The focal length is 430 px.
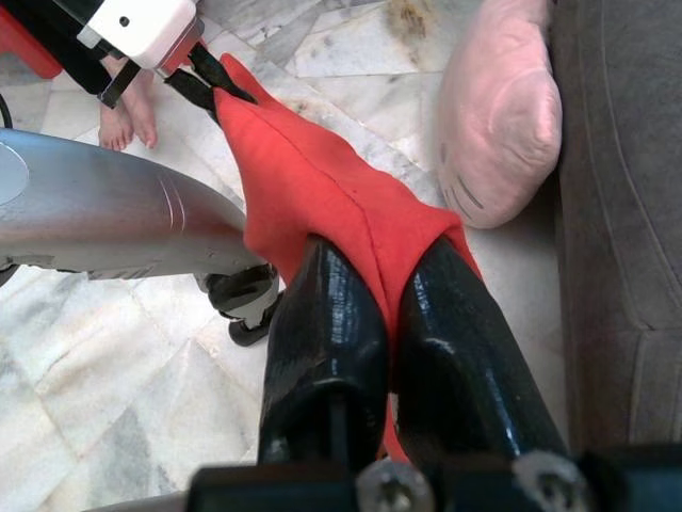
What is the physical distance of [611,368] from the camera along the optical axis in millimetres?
396

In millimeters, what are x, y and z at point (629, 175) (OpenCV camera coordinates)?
(277, -71, 411)

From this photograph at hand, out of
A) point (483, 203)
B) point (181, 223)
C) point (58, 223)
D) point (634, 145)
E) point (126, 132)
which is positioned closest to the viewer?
point (58, 223)

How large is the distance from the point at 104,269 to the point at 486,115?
524mm

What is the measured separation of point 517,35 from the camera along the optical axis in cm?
61.0

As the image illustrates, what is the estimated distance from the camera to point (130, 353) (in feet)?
2.82

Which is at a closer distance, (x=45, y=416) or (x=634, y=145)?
(x=634, y=145)

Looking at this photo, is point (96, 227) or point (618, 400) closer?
point (96, 227)

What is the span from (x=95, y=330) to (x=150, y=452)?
28.8cm

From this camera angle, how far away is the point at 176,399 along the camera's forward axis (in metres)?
0.80

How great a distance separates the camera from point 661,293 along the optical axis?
14.29 inches

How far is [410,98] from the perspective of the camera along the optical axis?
0.97 m

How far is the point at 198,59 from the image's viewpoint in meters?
0.27

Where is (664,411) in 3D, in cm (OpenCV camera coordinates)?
(25.3, 12.7, 33.5)

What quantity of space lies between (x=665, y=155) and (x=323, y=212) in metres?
0.44

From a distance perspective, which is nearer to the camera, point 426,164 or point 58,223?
point 58,223

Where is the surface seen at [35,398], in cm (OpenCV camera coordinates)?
(-62.1, 30.2, 87.0)

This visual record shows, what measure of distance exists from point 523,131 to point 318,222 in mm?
554

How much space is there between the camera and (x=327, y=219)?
7.3cm

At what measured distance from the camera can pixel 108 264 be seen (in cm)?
30.9

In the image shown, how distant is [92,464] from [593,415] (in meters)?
0.83

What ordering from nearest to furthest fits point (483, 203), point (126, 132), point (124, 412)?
point (483, 203), point (124, 412), point (126, 132)

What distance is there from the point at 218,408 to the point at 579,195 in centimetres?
67.1
